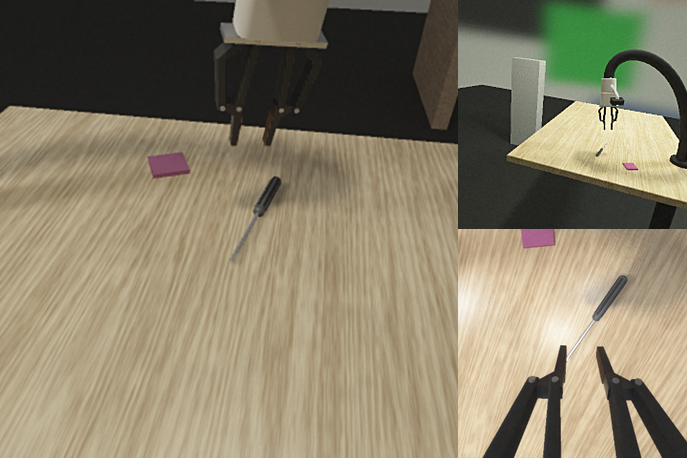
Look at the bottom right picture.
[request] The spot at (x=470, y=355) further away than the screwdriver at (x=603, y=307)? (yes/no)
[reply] Yes.
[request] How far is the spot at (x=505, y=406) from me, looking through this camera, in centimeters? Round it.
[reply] Close to 32cm.
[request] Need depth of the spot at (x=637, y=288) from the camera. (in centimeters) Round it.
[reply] 22cm, roughly.
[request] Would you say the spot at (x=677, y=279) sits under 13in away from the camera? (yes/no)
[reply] Yes.
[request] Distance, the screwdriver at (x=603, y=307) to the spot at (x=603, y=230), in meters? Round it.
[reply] That's roughly 0.11m.
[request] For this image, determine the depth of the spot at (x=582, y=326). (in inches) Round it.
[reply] The spot at (x=582, y=326) sits about 10in away.
